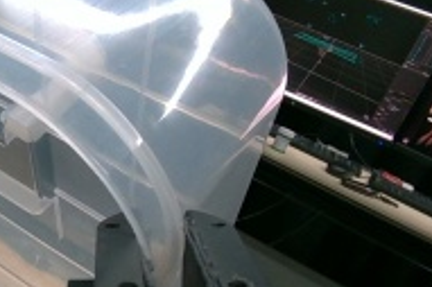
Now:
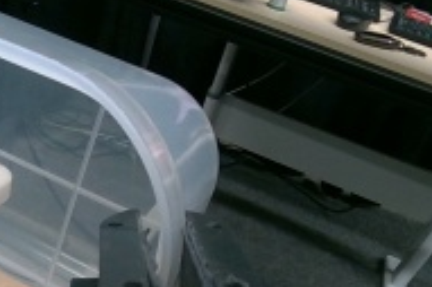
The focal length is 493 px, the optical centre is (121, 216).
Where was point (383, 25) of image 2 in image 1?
[363, 180]
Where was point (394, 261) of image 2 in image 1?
out of view
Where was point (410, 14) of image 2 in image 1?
[385, 176]
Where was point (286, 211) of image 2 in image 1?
out of view
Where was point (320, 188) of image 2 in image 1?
out of view
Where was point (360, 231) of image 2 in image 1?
out of view
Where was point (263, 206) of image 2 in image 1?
out of view
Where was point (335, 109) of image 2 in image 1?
[318, 252]
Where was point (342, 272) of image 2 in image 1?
out of view
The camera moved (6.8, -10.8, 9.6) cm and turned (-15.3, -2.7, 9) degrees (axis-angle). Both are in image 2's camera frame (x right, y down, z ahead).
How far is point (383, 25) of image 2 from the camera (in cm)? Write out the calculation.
Match in image 1: (363, 180)
Lens distortion: small
Without the rotation = (363, 180) rotated by (15.3, 2.7, -9) degrees = (390, -5)
Disparity in y = -5 − 25 = -30 px
Pixels from centre = -5 − 216 = -221 px
Depth = (focal length × move down − pixels from centre × move ahead) ÷ disparity = (493 × (-10.8) − (-221) × 9.6) ÷ (-30) = (-5324.4 − (-2121.6)) ÷ (-30) = -3202.8 ÷ (-30) = 106.8 cm
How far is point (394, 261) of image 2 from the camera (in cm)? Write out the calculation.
Match in image 1: out of view, so can't triangulate
Depth by eye ≈ 162.1 cm
